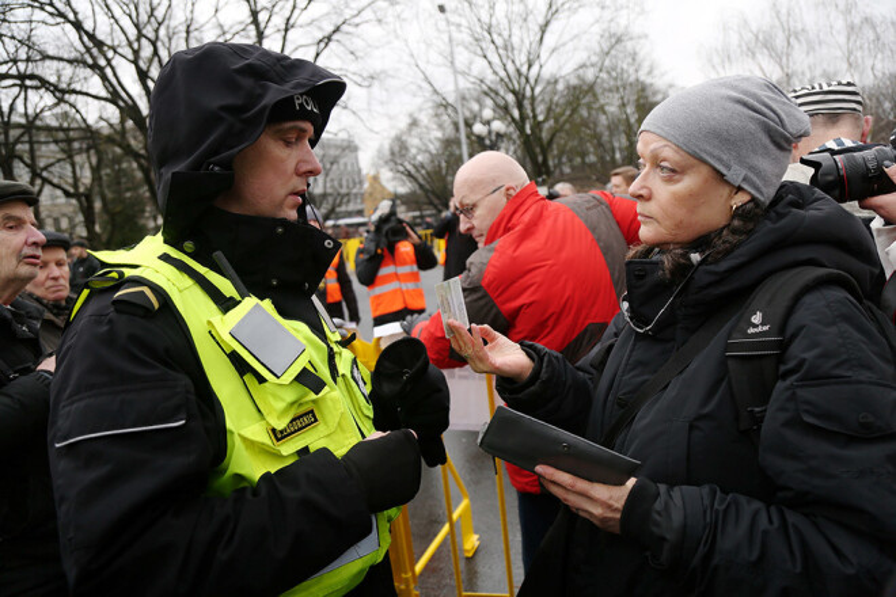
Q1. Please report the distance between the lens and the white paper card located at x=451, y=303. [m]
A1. 1.192 m

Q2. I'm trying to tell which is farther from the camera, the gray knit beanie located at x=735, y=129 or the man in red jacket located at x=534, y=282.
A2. the man in red jacket

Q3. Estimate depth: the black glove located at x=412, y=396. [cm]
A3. 107.1 cm

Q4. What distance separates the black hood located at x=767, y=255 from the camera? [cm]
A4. 89.5 cm

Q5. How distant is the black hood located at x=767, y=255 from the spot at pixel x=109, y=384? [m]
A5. 0.821 m

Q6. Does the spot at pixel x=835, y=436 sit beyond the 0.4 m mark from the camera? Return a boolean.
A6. true

